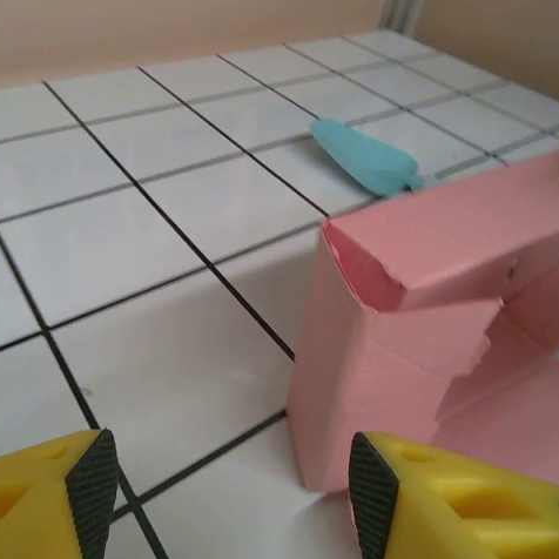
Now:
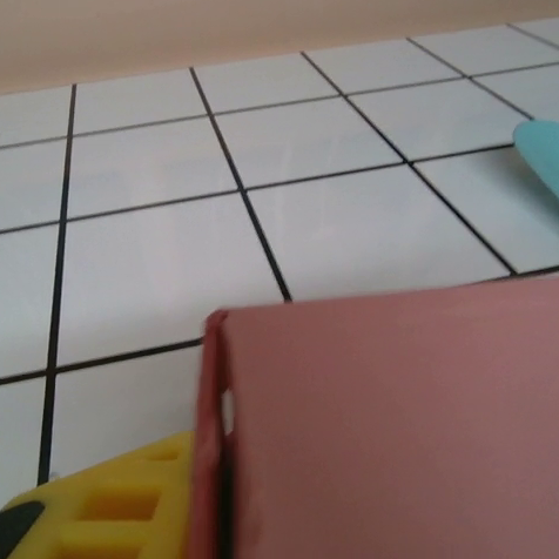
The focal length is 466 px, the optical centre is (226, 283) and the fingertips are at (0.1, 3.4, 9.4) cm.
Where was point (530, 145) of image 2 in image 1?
[321, 135]
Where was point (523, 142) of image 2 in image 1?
[317, 134]
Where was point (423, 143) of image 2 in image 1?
[253, 138]
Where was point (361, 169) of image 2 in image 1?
[215, 160]
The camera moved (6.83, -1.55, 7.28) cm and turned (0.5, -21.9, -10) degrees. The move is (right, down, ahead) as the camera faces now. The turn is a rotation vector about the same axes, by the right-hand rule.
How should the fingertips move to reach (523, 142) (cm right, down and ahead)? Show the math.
Same point in image 1: (317, 134)
Lens distortion: small, but there's too little parallax to triangulate reliably
Depth by eye ≈ 23.6 cm
Right of the camera ≈ 15.2 cm
Down from the camera ≈ -7.2 cm
From the fingertips = (right, down, depth) − fingertips = (15.2, -7.2, 23.6) − (0.1, 3.4, 9.4) = (15.1, -10.6, 14.2) cm
Between the fingers? no
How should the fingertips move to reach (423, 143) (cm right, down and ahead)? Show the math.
Same point in image 1: (253, 138)
Lens distortion: small
Corrected for the turn = (253, 138) rotated by (-0.5, 21.9, 10) degrees = (473, 151)
Disparity in x = 473 − 423 = 50 px
Pixels from centre = 473 − 226 = 247 px
Depth = (focal length × move right − pixels from centre × move ahead) / disparity = (466 × 6.83 − 247 × 7.28) / 50 = (3182.78 − 1798.16) / 50 = 1384.62 / 50 = 27.7 cm
Right of the camera = (x − centre x) × depth / focal length = (423 − 226) × 27.7 / 466 = 11.7 cm
Down from the camera = (y − centre y) × depth / focal length = (143 − 283) × 27.7 / 466 = -8.3 cm
From the fingertips = (right, down, depth) − fingertips = (11.7, -8.3, 27.7) − (0.1, 3.4, 9.4) = (11.6, -11.7, 18.3) cm
Between the fingers? no
